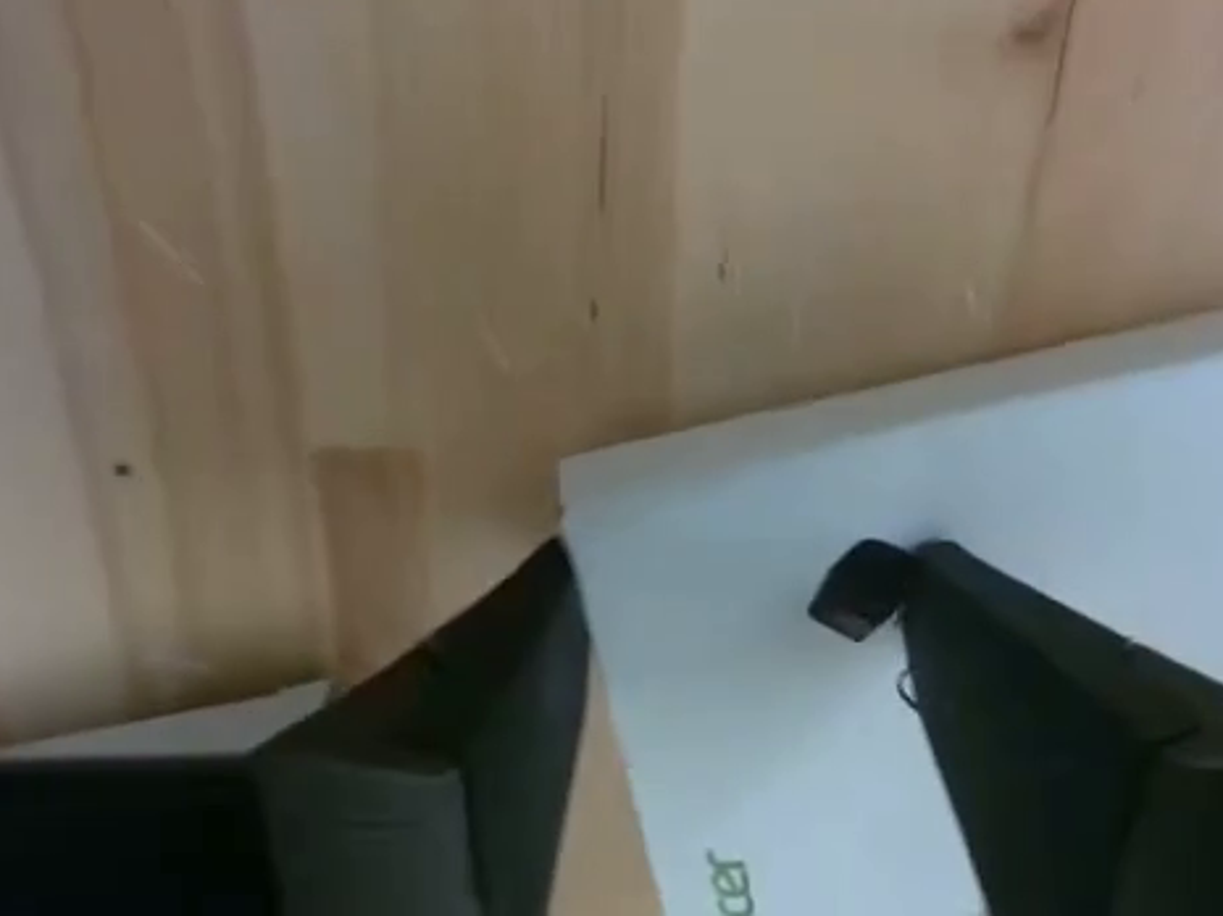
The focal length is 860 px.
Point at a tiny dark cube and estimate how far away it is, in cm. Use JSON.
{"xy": [853, 601], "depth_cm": 10.0}
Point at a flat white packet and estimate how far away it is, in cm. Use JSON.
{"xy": [1082, 519], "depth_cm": 10.3}
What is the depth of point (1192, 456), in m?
0.103
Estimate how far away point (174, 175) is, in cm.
9.1
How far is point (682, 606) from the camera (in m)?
0.099
